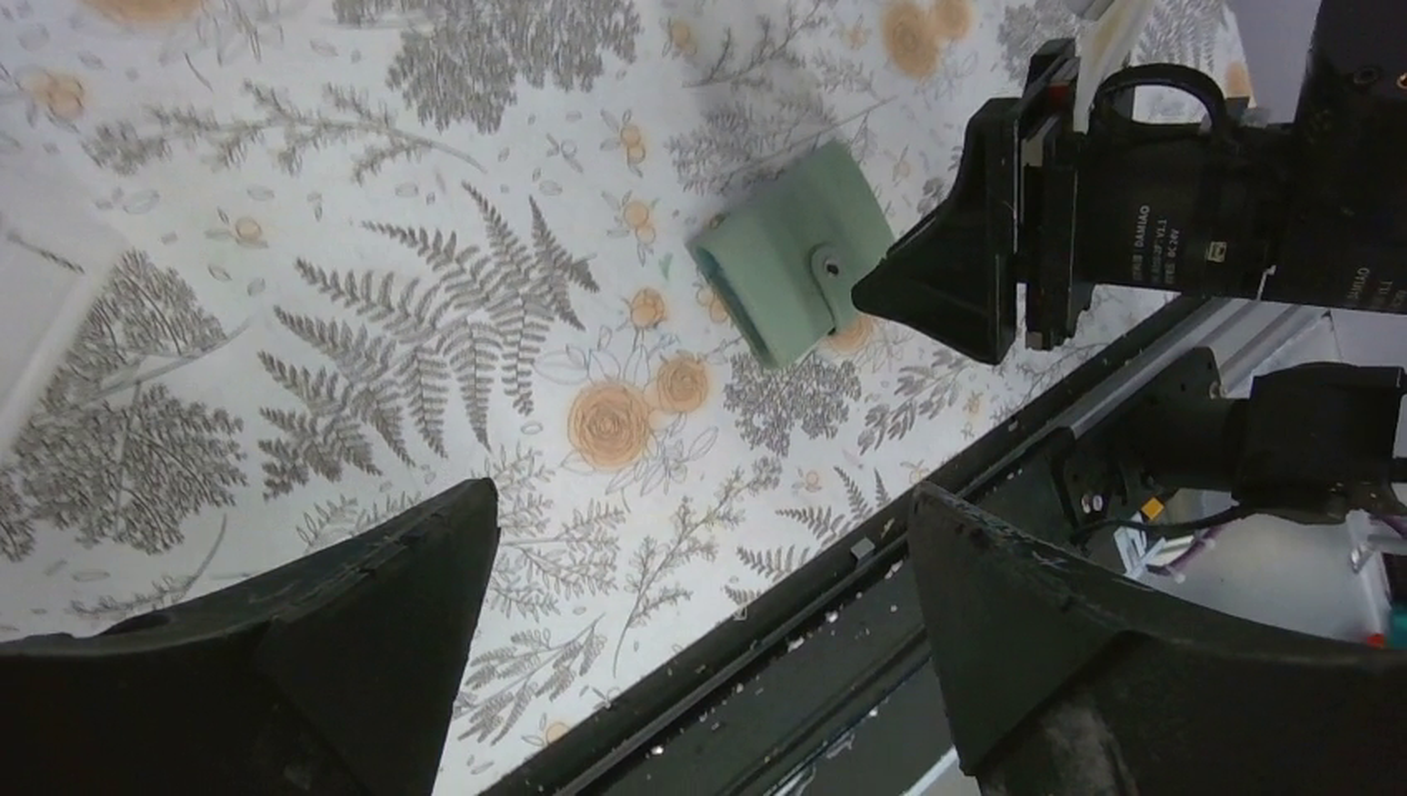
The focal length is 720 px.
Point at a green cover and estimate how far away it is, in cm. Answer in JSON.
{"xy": [783, 257], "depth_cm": 35.1}
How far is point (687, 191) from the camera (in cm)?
34.5
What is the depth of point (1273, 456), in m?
0.403
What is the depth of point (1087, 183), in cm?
24.0
